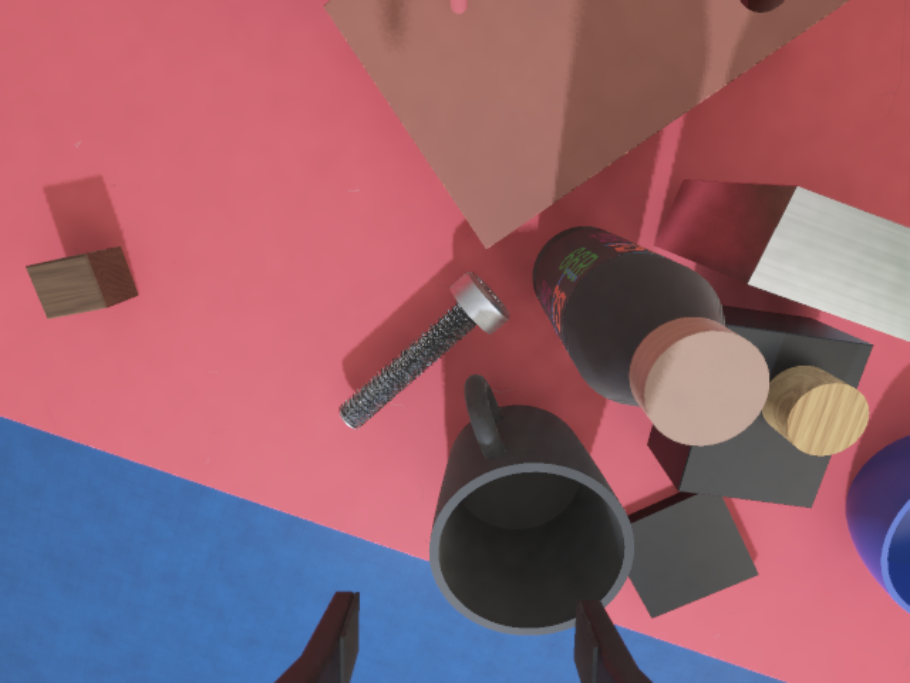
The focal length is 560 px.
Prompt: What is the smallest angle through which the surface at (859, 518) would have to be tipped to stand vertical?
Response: 11°

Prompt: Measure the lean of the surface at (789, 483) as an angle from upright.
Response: 90°

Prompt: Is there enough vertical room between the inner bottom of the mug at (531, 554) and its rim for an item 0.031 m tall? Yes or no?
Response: Yes

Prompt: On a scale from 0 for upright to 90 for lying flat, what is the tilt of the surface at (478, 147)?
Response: 90°

